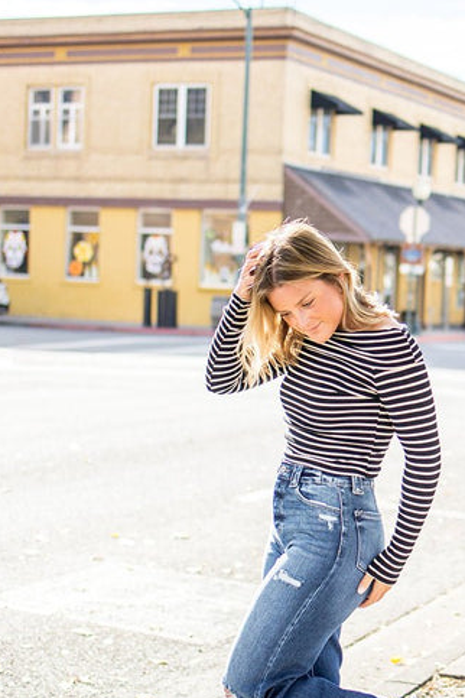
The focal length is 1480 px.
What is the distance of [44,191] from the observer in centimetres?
4362

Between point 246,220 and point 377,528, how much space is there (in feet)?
119

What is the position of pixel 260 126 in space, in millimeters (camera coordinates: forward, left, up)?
(40147, -769, 6001)

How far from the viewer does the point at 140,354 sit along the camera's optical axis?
1100 inches

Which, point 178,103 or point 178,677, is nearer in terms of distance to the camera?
point 178,677

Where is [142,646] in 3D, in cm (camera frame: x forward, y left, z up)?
(680, 41, -137)

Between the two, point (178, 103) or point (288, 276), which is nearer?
point (288, 276)

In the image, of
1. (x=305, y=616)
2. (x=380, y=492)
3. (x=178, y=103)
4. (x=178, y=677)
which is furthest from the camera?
(x=178, y=103)

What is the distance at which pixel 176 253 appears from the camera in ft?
136

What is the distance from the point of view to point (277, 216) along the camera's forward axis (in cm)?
4005

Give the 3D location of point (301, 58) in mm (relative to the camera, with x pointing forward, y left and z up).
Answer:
(40327, -1869, 7870)

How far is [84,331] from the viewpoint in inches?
1497

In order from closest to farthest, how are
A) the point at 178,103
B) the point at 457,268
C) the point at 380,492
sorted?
the point at 380,492 → the point at 178,103 → the point at 457,268

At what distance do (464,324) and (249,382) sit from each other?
46277 millimetres

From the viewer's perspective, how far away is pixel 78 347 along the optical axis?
29716mm

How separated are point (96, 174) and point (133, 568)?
34998 mm

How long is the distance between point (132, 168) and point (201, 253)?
3.34 meters

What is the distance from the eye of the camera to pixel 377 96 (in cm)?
4500

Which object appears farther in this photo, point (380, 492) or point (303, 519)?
point (380, 492)

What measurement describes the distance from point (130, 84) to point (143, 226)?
13.1ft

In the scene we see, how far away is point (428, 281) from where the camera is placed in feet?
154

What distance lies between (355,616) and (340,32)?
3641 cm

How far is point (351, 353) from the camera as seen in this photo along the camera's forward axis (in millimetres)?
3773
